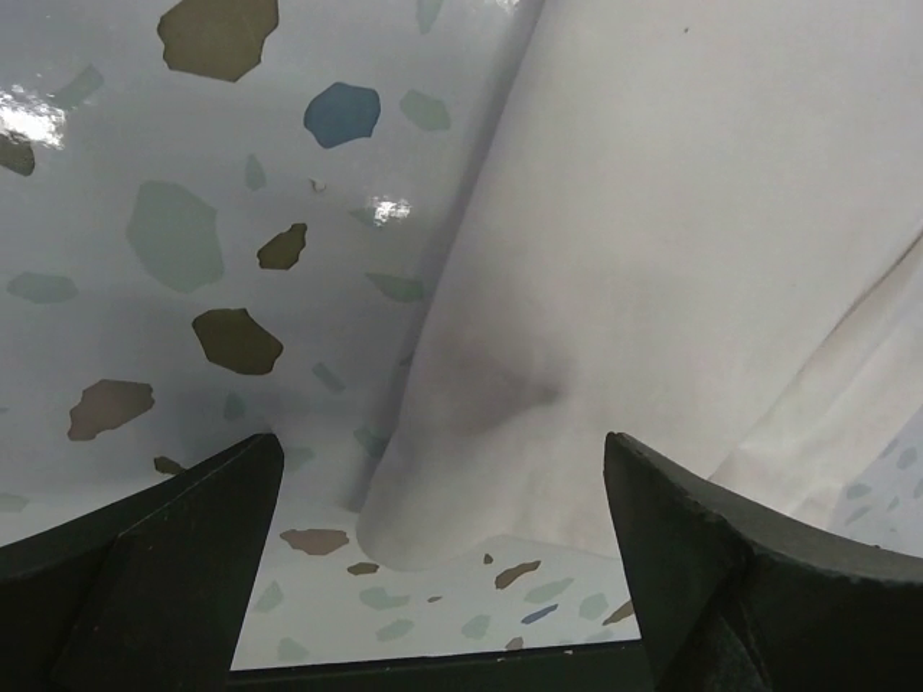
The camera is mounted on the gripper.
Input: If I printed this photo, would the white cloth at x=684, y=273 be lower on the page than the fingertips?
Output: no
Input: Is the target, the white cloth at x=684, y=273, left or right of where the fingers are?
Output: right
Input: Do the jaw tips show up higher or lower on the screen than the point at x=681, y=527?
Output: higher
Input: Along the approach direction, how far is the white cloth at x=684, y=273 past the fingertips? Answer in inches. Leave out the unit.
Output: 1.7
